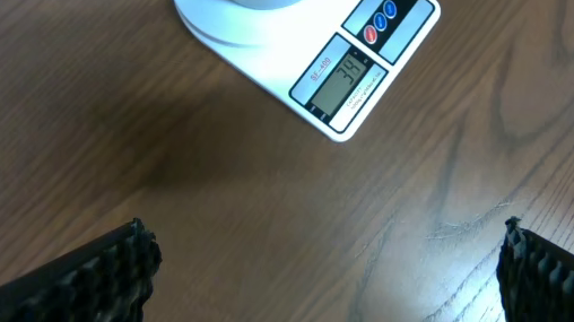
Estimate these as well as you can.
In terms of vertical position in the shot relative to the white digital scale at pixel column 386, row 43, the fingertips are further down.
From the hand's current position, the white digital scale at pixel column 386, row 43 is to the right.
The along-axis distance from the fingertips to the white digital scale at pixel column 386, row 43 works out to 23.6 centimetres.
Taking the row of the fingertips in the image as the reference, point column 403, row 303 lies below it.
